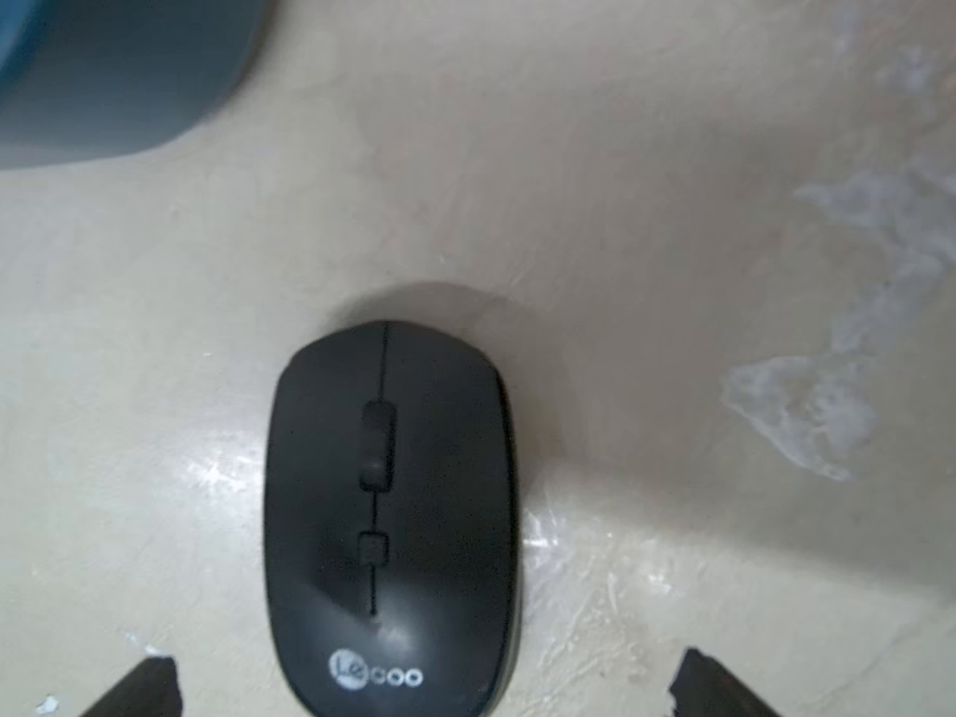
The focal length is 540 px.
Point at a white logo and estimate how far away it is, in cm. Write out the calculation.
Location: (350, 670)
Edges: (328, 664), (409, 687)
Span in pixels = √((409 - 328)² + (687 - 664)²) = 84 px
Real span ≈ 1.8 cm
Distance = focal length × real span / span in pixels = 540 × 1.8 / 84 = 11.6 cm
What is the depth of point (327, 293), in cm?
13.1
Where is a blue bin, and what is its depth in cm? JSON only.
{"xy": [29, 99], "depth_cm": 7.5}
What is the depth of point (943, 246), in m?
0.105
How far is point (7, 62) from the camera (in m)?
0.067
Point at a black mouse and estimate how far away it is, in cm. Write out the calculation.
Location: (388, 493)
Edges: (263, 538), (515, 529)
Span in pixels = √((515 - 263)² + (538 - 529)²) = 252 px
Real span ≈ 5.5 cm
Distance = focal length × real span / span in pixels = 540 × 5.5 / 252 = 11.8 cm
